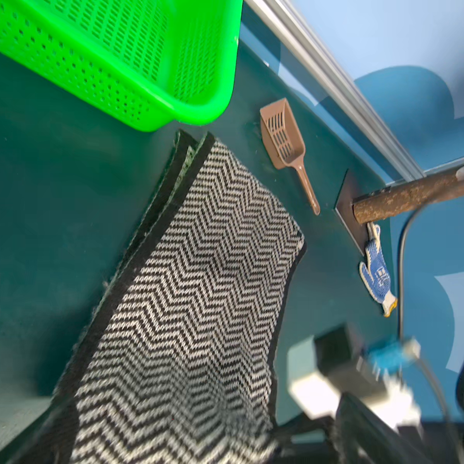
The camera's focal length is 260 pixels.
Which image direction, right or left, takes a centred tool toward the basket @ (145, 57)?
left

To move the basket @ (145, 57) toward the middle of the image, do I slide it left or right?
right

